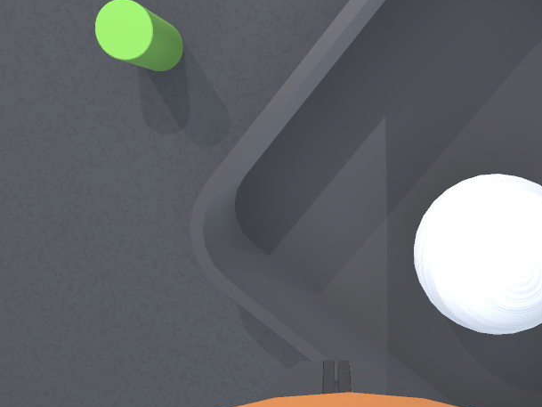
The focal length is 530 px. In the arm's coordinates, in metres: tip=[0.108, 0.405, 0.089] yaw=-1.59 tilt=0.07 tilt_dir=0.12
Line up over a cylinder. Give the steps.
Cylinder: at (138, 36)
Spot straight below the gripper: (334, 223)
Offset right in the image ≈ -0.077 m
Offset up in the image ≈ 0.081 m
Image right, in the arm's axes = (cos(yaw), sin(yaw)) = (cos(-1.59), sin(-1.59)) = (-0.019, -1.000)
Image up, in the arm's axes = (-sin(yaw), cos(yaw)) = (1.000, -0.019)
Move = offset right * image right + offset up * image up = -0.077 * (-0.019, -1.000) + 0.081 * (1.000, -0.019) = (0.082, 0.075) m
Target = tip + move = (0.108, 0.405) + (0.082, 0.075) = (0.190, 0.480) m
Distance to move = sqrt(0.082^2 + 0.075^2) = 0.111 m
Already lined up (within 0.02 m)? 0.111 >= 0.02, so no
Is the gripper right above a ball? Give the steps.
Ball: at (497, 254)
Spot straight below the gripper: (334, 223)
Offset right in the image ≈ 0.059 m
Offset up in the image ≈ 0.001 m
Image right, in the arm's axes = (cos(yaw), sin(yaw)) = (cos(-1.59), sin(-1.59)) = (-0.019, -1.000)
Image up, in the arm's axes = (-sin(yaw), cos(yaw)) = (1.000, -0.019)
Move = offset right * image right + offset up * image up = 0.059 * (-0.019, -1.000) + 0.001 * (1.000, -0.019) = (0.000, -0.059) m
Target = tip + move = (0.108, 0.405) + (0.000, -0.059) = (0.108, 0.346) m
Distance to move = sqrt(0.000^2 + (-0.059)^2) = 0.059 m
Lined up (within 0.02 m)? 0.059 >= 0.02, so no
